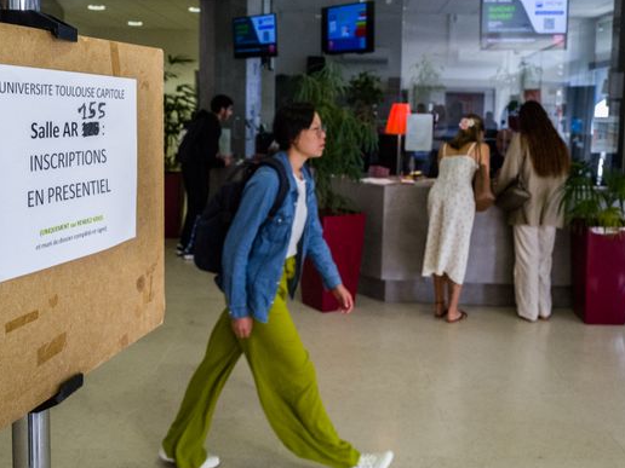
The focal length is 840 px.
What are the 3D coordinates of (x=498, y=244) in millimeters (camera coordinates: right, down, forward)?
(1450, 85, 6608)

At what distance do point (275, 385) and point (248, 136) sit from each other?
7.66m

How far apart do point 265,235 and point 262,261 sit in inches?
3.8

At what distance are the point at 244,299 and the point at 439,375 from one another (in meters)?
2.10

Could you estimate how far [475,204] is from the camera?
20.2 ft

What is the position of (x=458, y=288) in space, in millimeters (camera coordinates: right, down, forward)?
(1054, 394, 6112)

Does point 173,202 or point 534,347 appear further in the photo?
point 173,202

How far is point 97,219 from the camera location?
1.24 m

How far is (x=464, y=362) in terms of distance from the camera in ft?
16.6

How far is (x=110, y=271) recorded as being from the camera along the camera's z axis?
4.26 ft

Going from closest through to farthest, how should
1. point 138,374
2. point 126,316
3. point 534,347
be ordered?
point 126,316 → point 138,374 → point 534,347

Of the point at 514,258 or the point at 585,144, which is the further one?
the point at 585,144

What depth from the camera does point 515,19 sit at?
8510mm

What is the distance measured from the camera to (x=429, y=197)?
621 cm

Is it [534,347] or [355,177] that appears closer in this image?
[534,347]

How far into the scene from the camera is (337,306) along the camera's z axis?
6.39 m

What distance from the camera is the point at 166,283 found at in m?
7.14

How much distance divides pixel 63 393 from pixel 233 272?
1.76m

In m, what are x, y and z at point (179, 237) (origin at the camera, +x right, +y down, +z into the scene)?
(-1.50, 0.04, 9.49)

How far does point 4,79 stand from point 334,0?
915cm

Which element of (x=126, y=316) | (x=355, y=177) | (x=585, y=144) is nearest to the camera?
(x=126, y=316)

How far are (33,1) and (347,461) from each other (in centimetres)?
241

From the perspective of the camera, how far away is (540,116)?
19.9 feet
